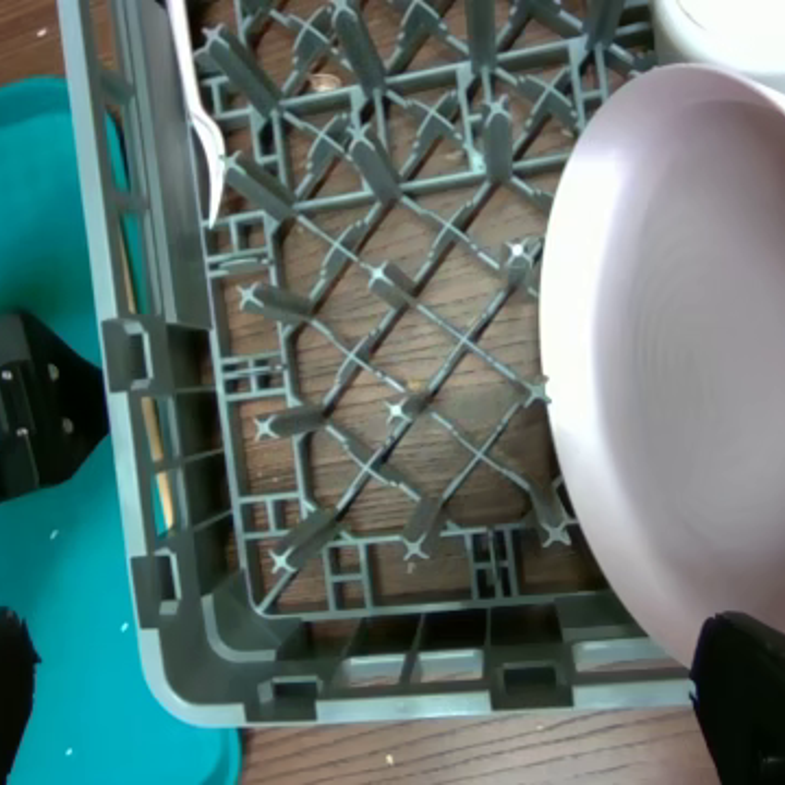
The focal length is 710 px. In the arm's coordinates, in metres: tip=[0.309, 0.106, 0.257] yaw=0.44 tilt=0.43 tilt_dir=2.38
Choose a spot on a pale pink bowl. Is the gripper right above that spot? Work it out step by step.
Pale pink bowl: at (749, 367)
Going straight down, the gripper lands at: (452, 446)
Error right in the picture: about 0.096 m
Error up in the picture: about 0.039 m
Picture right, in the arm's axes = (cos(yaw), sin(yaw)) = (cos(0.44), sin(0.44)) = (0.905, 0.426)
Picture up, in the arm's axes = (-sin(yaw), cos(yaw)) = (-0.426, 0.905)
Move = error right * picture right + error up * picture up = 0.096 * (0.905, 0.426) + 0.039 * (-0.426, 0.905) = (0.070, 0.076) m
New position = tip + move = (0.309, 0.106) + (0.070, 0.076) = (0.379, 0.182) m
Distance to move = sqrt(0.070^2 + 0.076^2) = 0.103 m
Lined up (within 0.02 m)? 0.103 >= 0.02, so no
